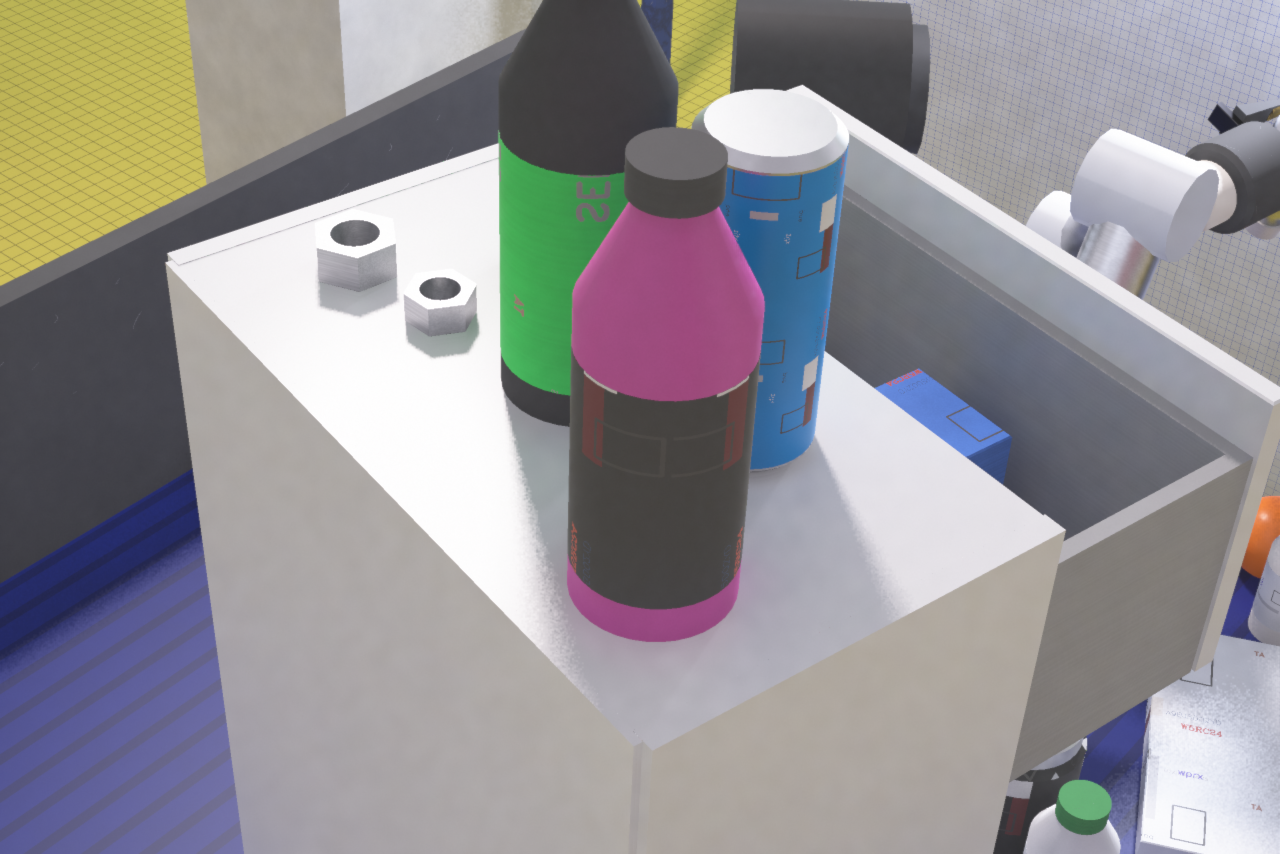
Comparing the nut at column 356, row 250 with the bottle at column 663, row 400, the nearer to the camera is the bottle.
The distance of the nut at column 356, row 250 from point column 1068, row 765 is about 596 mm.
The picture puts point column 480, row 475 at a depth of 724 mm.
The depth of point column 959, row 673 is 720 mm.
The scene depth at point column 1166, row 708 is 1318 mm.
